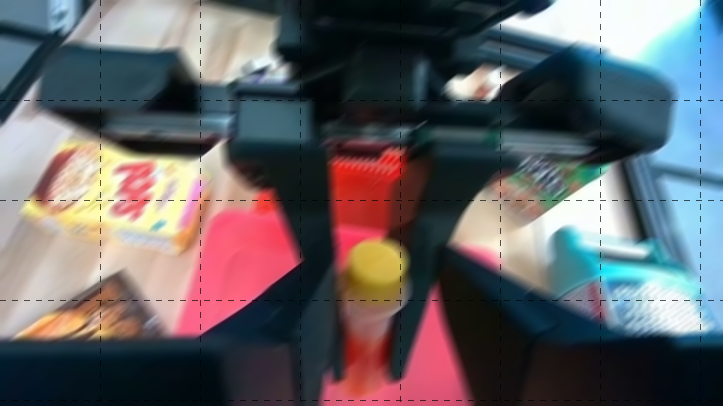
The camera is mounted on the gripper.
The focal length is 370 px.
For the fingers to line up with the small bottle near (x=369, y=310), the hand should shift 0.3 in to the left.
